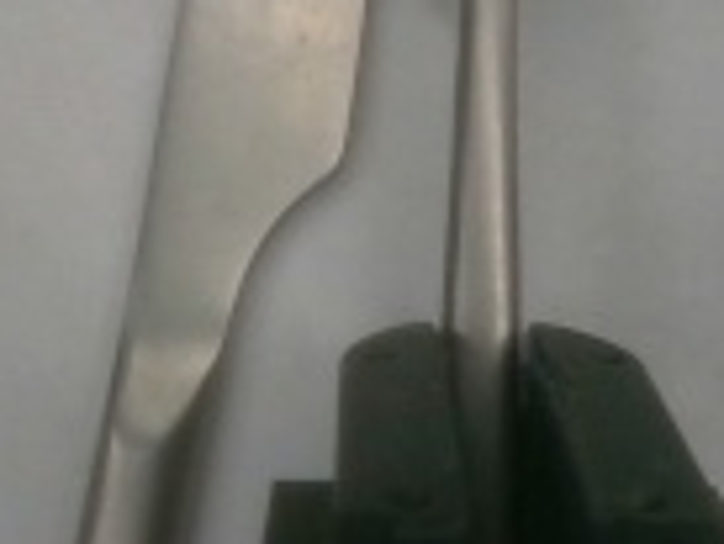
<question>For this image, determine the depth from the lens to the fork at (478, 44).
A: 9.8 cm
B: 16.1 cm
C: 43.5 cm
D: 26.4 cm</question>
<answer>A</answer>
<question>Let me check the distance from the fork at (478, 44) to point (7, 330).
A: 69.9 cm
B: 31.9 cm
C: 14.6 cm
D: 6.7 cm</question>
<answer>D</answer>
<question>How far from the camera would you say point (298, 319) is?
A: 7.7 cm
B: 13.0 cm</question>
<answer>B</answer>
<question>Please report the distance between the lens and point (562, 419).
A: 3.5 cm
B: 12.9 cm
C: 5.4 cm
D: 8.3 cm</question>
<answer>D</answer>
